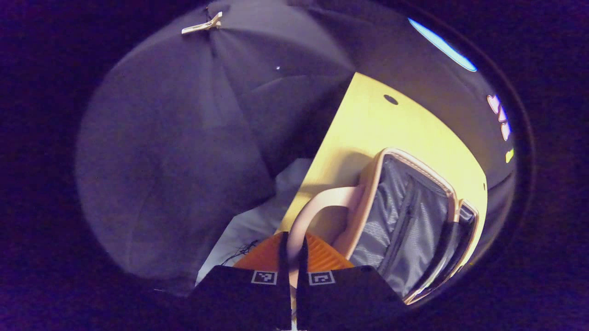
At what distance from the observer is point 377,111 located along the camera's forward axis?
31.4cm

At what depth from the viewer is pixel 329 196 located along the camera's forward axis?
0.476 feet

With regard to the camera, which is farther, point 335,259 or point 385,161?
point 385,161

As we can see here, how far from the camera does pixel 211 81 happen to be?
24.5 cm

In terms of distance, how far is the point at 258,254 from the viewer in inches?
3.47

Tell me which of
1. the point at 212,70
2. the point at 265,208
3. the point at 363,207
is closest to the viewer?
the point at 363,207

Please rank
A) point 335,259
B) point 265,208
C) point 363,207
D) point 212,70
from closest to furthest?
1. point 335,259
2. point 363,207
3. point 212,70
4. point 265,208

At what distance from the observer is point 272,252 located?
94mm

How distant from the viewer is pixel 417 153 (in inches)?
10.70

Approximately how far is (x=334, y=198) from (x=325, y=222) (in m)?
0.06

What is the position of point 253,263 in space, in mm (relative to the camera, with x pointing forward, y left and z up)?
(75, 26, -71)

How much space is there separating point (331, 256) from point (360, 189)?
3.83 inches

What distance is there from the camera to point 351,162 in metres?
0.25

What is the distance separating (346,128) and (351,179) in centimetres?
12.7

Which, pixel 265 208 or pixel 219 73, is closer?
pixel 219 73

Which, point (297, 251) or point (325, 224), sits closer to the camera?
point (297, 251)

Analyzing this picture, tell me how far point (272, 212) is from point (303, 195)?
0.63 meters

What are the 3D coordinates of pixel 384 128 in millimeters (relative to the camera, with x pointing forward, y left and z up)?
(292, -216, 108)

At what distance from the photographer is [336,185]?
22.5 cm

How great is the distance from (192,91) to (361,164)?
397mm

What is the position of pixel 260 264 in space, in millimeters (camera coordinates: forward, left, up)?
(74, 22, -71)

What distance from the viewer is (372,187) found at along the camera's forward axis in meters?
0.14

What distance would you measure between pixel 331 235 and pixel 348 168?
12.9cm
